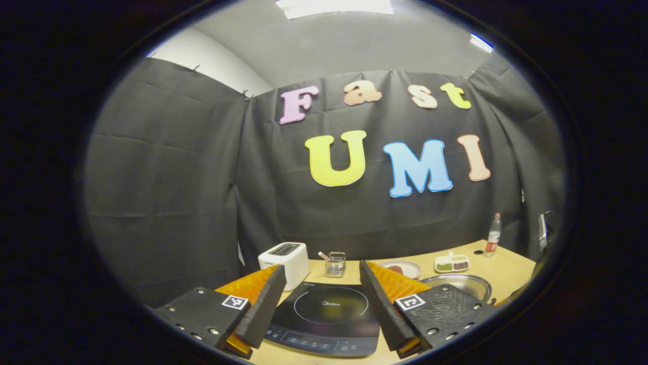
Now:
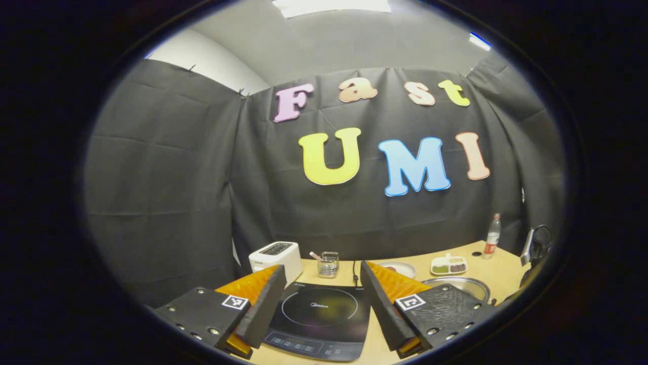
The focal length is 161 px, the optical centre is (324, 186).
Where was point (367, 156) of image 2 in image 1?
[372, 158]
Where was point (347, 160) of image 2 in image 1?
[353, 162]
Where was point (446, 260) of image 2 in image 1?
[449, 258]
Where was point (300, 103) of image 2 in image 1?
[306, 105]
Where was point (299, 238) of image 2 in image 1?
[306, 238]
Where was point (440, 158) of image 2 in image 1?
[443, 160]
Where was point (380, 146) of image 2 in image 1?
[385, 148]
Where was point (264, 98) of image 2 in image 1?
[269, 99]
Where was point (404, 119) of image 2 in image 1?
[407, 122]
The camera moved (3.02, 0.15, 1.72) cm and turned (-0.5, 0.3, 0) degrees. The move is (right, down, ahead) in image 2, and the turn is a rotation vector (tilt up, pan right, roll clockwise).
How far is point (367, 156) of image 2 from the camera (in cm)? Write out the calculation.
Same point in image 1: (372, 158)
Lens distortion: small
Corrected for the turn = (372, 158) rotated by (0.5, -0.3, 0) degrees = (371, 157)
Disparity in x = 371 - 367 = 4 px, too small to triangulate
Depth by eye ≈ 82.2 cm
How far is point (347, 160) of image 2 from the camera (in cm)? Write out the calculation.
Same point in image 1: (353, 162)
Lens distortion: small
Corrected for the turn = (353, 162) rotated by (0.5, -0.3, 0) degrees = (352, 161)
Disparity in x = 352 - 347 = 5 px, too small to triangulate
Depth by eye ≈ 83.8 cm
